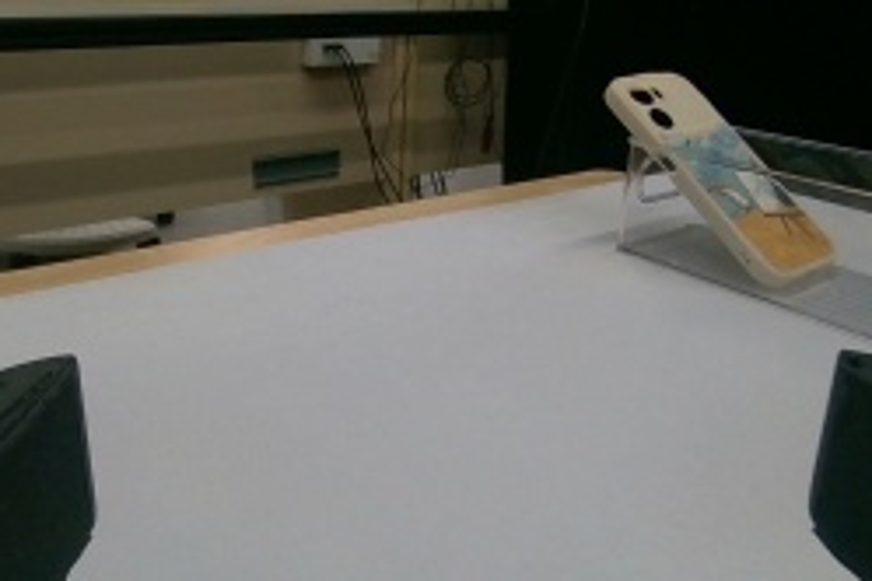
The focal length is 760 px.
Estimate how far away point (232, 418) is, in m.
0.311
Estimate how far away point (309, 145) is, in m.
1.673
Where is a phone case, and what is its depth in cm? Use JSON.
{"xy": [772, 236], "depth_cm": 44.6}
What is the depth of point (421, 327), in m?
0.392
